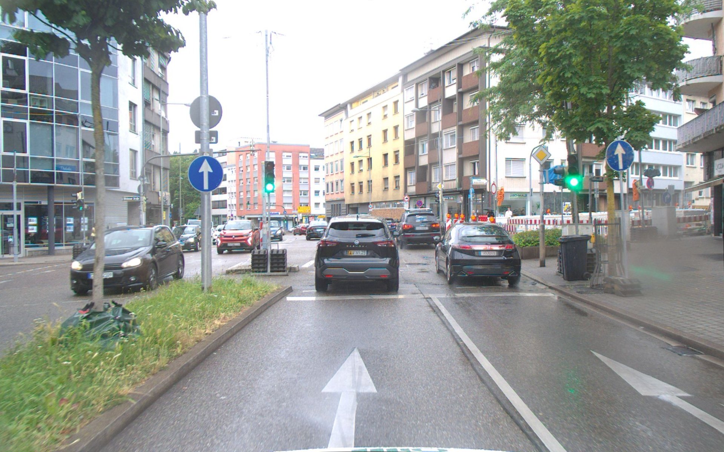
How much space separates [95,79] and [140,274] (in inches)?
331

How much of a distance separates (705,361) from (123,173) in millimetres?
37435

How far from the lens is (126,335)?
6091mm

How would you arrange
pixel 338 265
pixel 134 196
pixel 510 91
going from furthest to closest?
pixel 134 196 > pixel 510 91 > pixel 338 265

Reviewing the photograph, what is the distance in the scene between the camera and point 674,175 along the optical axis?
6616 cm

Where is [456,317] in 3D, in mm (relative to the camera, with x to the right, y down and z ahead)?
(1426, 1463, 9832)

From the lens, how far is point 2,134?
2963cm

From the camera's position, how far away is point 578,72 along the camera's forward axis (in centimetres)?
1265

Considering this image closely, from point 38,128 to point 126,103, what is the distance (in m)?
8.86

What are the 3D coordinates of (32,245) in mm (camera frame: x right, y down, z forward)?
(-17469, 1133, 31747)

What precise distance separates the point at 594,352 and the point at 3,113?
1227 inches

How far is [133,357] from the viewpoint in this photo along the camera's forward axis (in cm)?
574

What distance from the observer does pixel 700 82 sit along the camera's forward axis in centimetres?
2786

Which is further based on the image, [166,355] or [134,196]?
[134,196]

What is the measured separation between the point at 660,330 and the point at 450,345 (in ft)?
11.1

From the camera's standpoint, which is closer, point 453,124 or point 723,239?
point 723,239

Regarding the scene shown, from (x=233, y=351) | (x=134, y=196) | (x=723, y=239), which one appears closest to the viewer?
(x=233, y=351)

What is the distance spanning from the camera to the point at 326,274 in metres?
12.3

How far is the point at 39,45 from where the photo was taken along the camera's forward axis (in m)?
5.91

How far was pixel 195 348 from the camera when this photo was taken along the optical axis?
21.9 ft

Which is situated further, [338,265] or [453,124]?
[453,124]

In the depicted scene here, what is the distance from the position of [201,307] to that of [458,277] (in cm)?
722

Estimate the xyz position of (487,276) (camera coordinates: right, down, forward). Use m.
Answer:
(2.83, 1.22, 14.40)
